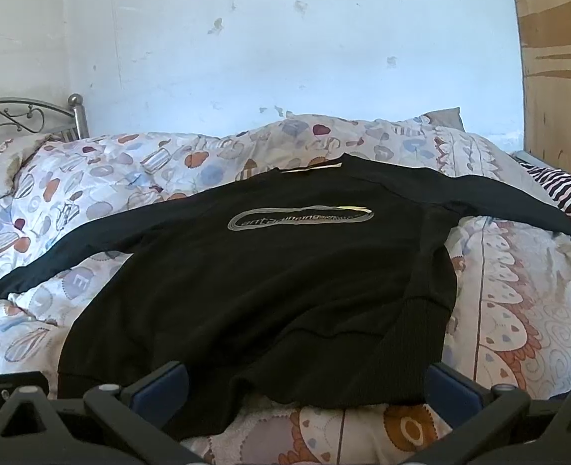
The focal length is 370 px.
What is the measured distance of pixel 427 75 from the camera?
4.741 feet

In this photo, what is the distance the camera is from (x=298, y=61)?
156.0cm

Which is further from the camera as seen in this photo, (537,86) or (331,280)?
(537,86)

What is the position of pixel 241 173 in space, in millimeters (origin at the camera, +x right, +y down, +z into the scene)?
(-98, -131, 810)

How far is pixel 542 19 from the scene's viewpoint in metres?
0.989

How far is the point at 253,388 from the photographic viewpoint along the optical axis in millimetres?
251

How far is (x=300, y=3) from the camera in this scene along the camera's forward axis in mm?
1453

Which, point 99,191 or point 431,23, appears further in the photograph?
point 431,23

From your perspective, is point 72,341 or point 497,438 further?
point 72,341

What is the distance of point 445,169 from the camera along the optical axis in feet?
2.230

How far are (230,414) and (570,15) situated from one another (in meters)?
1.401

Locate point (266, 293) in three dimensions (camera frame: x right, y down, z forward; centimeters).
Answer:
(-1.7, 5.3, 32.0)

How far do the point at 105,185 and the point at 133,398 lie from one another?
78.8 cm

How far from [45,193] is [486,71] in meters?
1.705

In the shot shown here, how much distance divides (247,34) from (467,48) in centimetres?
99.2

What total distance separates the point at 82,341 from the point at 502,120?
1729mm

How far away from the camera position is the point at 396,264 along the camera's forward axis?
35.2 cm

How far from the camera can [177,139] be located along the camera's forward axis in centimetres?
95.4

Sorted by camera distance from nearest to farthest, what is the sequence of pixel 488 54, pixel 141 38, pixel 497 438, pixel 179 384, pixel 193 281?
pixel 497 438 → pixel 179 384 → pixel 193 281 → pixel 488 54 → pixel 141 38

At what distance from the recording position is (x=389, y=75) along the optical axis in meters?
1.488

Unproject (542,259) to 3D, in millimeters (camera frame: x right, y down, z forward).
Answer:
(288, 22, 343)

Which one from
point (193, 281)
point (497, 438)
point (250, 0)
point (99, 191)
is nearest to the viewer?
point (497, 438)

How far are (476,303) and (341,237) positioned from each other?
23.1 cm
